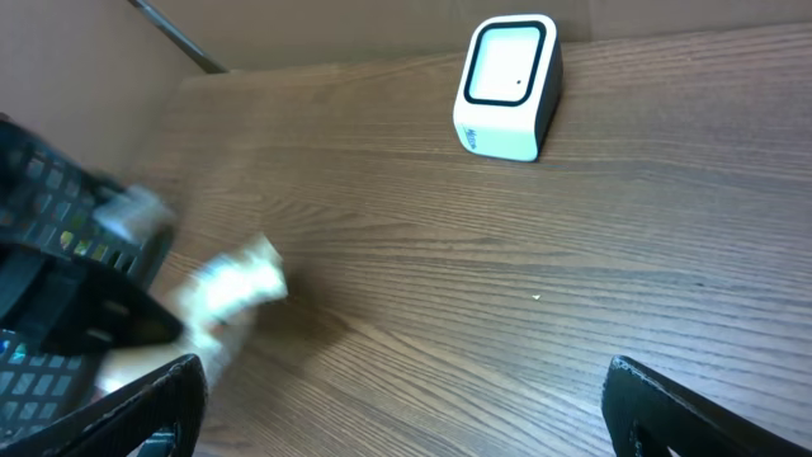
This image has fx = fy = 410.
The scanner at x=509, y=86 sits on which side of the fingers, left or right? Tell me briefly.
For the scanner at x=509, y=86, it's right.
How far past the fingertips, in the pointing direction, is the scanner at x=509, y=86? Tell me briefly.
13.8 inches or so.
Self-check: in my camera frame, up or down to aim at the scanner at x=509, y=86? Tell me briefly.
The answer is up.
